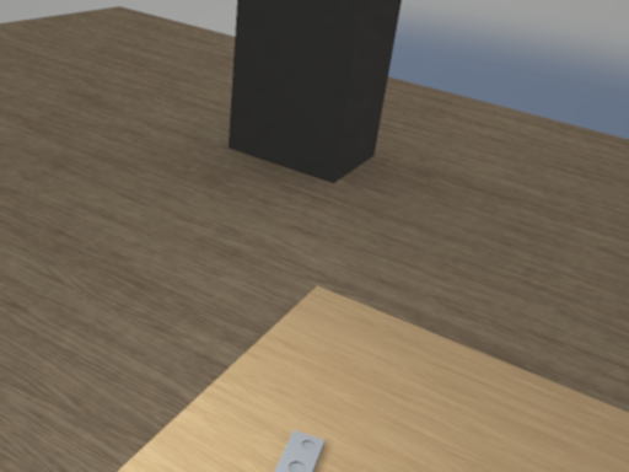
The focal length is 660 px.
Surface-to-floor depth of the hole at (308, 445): 0.3 centimetres
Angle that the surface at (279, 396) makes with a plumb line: 90°
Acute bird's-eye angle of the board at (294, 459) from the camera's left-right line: 73°
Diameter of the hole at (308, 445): 1.6 centimetres
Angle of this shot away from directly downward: 61°
